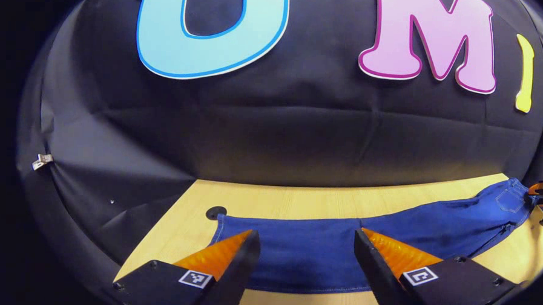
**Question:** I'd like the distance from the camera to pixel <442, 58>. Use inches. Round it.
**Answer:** 8 in

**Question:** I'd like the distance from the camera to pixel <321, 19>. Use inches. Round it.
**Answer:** 9 in

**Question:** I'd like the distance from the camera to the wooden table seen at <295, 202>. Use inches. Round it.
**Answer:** 18 in

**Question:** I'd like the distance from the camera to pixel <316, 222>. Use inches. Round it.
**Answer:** 15 in

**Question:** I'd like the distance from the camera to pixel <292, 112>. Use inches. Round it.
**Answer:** 13 in

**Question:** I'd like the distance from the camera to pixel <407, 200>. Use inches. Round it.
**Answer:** 16 in

